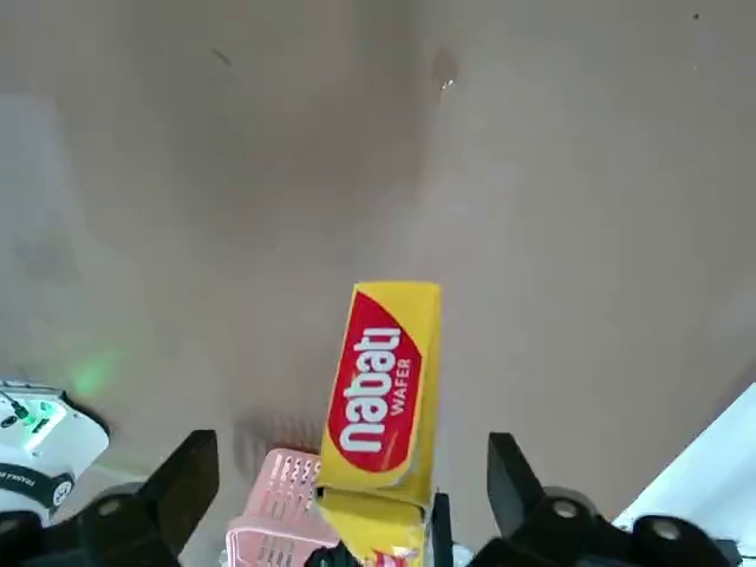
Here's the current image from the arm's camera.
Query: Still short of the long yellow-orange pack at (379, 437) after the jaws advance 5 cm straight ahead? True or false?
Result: false
